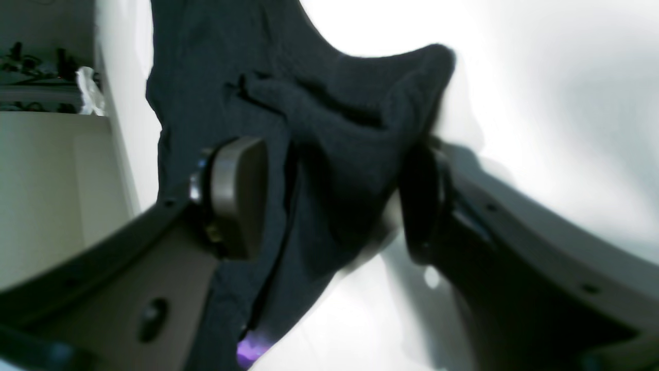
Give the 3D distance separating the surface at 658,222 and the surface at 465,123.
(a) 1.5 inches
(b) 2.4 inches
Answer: (b)
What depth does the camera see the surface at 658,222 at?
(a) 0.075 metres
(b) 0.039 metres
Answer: (a)
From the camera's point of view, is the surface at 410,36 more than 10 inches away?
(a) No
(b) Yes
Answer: (a)
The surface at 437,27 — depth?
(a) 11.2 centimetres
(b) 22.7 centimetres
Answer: (a)
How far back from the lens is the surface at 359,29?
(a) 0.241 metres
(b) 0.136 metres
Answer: (b)
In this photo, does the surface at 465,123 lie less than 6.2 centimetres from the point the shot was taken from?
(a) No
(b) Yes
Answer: (a)
